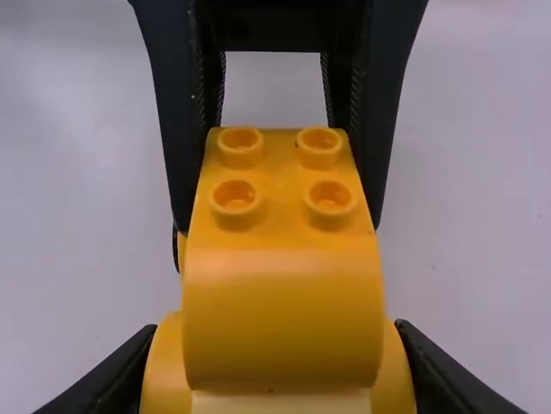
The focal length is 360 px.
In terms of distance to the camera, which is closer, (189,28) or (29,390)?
(189,28)

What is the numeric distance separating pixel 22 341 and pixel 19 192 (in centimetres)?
7.2

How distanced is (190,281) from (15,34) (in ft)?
0.992

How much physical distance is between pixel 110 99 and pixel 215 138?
0.500 ft

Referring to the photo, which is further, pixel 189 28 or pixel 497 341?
pixel 497 341

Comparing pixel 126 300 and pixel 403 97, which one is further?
pixel 403 97

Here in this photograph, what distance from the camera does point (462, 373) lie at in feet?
0.211

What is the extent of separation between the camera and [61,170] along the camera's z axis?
160 millimetres

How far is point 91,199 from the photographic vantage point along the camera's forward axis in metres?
0.148

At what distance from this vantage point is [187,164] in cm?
7.5

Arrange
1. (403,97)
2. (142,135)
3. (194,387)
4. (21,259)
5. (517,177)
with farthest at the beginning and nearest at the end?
1. (403,97)
2. (142,135)
3. (517,177)
4. (21,259)
5. (194,387)

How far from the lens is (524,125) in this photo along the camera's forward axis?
7.27 inches

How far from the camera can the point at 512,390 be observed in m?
0.098

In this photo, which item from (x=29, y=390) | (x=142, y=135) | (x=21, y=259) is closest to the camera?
(x=29, y=390)

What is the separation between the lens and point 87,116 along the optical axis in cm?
19.0

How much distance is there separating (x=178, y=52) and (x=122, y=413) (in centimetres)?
6.7

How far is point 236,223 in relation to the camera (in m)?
0.063

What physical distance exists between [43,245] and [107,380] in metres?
0.090

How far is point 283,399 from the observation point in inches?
2.37

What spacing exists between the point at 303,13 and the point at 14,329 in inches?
5.35

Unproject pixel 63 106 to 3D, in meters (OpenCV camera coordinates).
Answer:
(-0.118, -0.056, 0.196)

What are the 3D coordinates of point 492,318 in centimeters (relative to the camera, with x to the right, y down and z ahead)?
(7.0, 3.6, 11.2)

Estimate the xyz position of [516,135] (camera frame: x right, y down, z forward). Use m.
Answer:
(0.122, -0.036, 0.179)
